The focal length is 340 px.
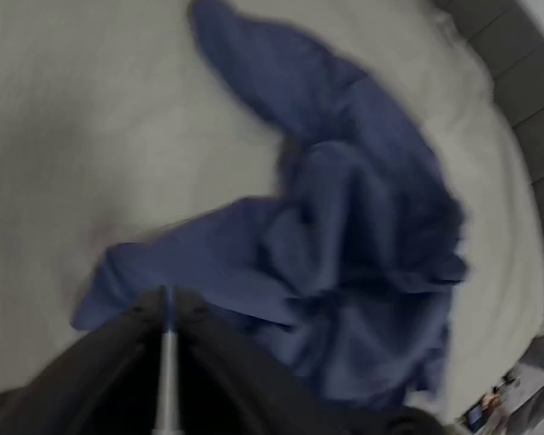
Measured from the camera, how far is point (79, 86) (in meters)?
0.204

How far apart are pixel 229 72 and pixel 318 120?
97mm

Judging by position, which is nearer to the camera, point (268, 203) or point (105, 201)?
point (105, 201)

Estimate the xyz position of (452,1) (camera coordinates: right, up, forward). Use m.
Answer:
(0.661, 0.653, 0.906)

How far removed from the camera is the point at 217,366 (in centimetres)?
7.7

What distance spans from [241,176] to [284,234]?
0.201 feet

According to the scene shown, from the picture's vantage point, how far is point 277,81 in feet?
0.980

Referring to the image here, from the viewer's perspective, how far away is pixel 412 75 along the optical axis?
22.67 inches

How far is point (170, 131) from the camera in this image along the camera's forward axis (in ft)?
0.801

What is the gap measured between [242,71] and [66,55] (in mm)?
154

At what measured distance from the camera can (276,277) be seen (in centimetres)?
23.8

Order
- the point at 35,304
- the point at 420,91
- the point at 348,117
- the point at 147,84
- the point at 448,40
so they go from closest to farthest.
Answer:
the point at 35,304 < the point at 147,84 < the point at 348,117 < the point at 420,91 < the point at 448,40

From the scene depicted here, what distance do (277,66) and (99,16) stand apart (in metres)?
0.172

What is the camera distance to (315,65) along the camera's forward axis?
1.091 ft

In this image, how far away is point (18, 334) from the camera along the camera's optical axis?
0.149 metres

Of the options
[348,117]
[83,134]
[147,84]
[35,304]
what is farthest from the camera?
[348,117]

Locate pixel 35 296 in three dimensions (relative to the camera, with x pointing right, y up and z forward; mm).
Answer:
(-130, -52, 160)

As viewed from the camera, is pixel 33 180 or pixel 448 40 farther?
pixel 448 40

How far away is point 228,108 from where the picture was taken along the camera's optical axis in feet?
0.940

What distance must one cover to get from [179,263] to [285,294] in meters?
0.075

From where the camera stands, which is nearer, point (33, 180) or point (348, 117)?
point (33, 180)

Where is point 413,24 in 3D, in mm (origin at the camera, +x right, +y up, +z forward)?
(381, 441, 721)

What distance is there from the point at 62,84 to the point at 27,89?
2.7cm
